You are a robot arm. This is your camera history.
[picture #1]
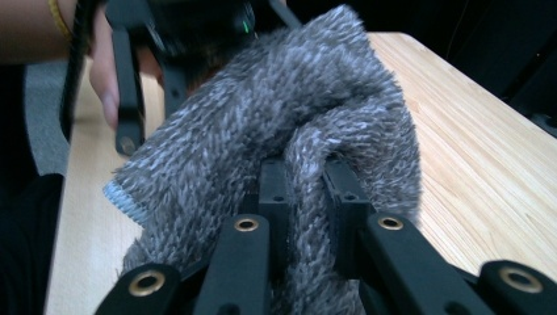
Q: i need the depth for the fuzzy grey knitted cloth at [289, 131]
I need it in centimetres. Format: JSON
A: {"result_cm": 9.1}
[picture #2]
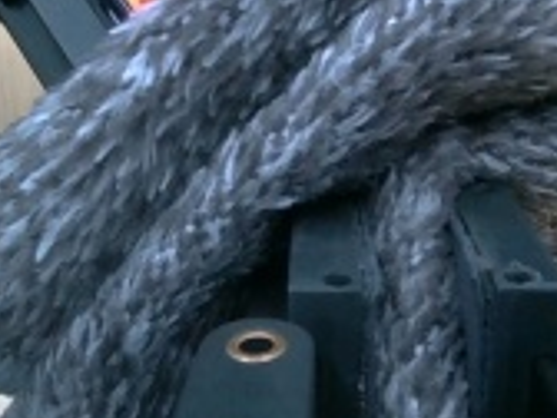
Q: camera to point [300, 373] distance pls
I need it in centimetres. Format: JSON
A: {"result_cm": 6.3}
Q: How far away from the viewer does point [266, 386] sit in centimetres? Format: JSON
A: {"result_cm": 6.2}
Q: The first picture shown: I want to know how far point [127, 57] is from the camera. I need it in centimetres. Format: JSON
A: {"result_cm": 12.3}
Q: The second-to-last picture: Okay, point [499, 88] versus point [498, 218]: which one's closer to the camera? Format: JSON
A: {"result": "point [498, 218]"}
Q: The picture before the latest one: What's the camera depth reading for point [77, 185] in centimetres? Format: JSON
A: {"result_cm": 23.7}
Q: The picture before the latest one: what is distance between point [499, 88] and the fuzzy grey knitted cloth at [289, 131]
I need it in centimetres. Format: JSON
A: {"result_cm": 166.3}
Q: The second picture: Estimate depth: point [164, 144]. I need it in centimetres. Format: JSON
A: {"result_cm": 8.1}
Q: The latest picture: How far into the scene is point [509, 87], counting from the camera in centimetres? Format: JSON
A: {"result_cm": 8.4}
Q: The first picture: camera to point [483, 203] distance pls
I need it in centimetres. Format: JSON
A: {"result_cm": 29.3}
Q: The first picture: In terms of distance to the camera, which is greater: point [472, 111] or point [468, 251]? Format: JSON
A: {"result": "point [472, 111]"}
